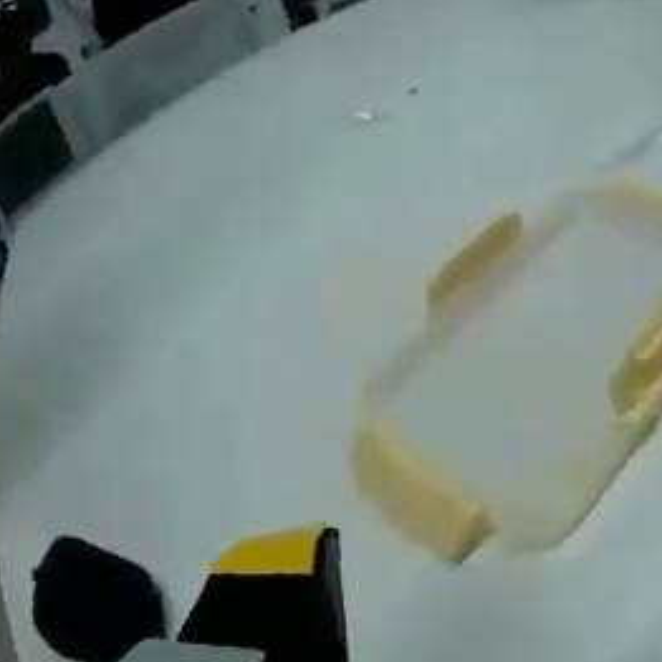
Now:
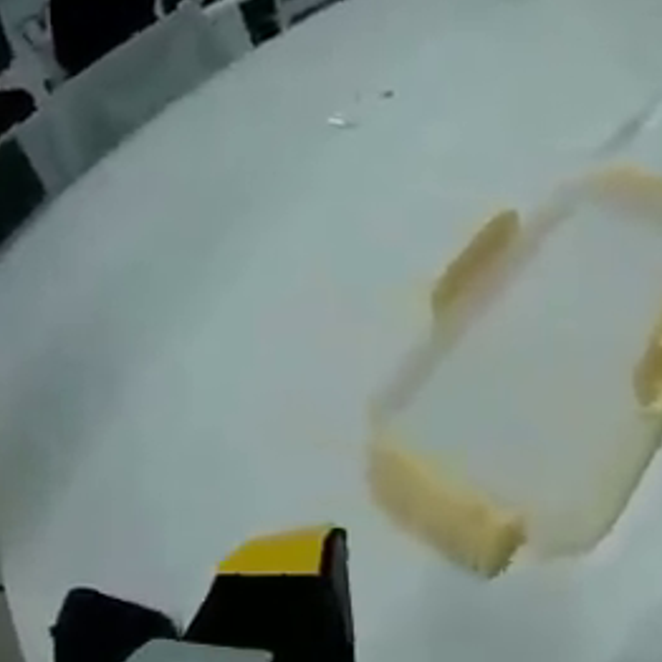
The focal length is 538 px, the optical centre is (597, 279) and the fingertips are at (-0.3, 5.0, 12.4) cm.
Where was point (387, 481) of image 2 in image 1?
[369, 467]
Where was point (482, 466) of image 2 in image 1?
[460, 459]
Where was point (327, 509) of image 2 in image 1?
[311, 495]
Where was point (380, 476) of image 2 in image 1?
[362, 462]
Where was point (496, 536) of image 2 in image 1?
[463, 527]
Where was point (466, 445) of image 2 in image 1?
[447, 438]
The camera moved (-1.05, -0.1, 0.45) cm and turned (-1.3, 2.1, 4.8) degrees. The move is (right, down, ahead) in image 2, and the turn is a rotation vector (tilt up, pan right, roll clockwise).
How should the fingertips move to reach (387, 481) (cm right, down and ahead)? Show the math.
Match in image 1: (369, 467)
Lens distortion: too large to triangulate
Depth ≈ 17.6 cm
Right of the camera ≈ -7.7 cm
Down from the camera ≈ 7.4 cm
From the fingertips = (right, down, depth) − fingertips = (-7.7, 7.4, 17.6) − (-0.3, 5.0, 12.4) = (-7.4, 2.4, 5.2) cm
If I closed now, would that point be between the fingertips? no
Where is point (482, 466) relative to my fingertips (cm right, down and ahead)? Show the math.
Match in image 1: (460, 459)
Lens distortion: large, but it mostly cancels out here
Corrected for the turn = (460, 459) rotated by (1.3, -2.1, -4.8) degrees = (455, 459)
Parallax in x = 455 − 482 = -27 px
Pixels from centre = 455 − 597 = -142 px
Depth = (focal length × move right − pixels from centre × move ahead) / parallax = (538 × (-1.05) − (-142) × 0.45) / (-27) = (-564.9 − (-63.9)) / (-27) = -501 / (-27) = 18.6 cm
Right of the camera ≈ -4.2 cm
Down from the camera ≈ 6.9 cm
From the fingertips = (right, down, depth) − fingertips = (-4.2, 6.9, 18.6) − (-0.3, 5.0, 12.4) = (-3.9, 1.9, 6.2) cm
If I closed now, would that point be between the fingertips? no
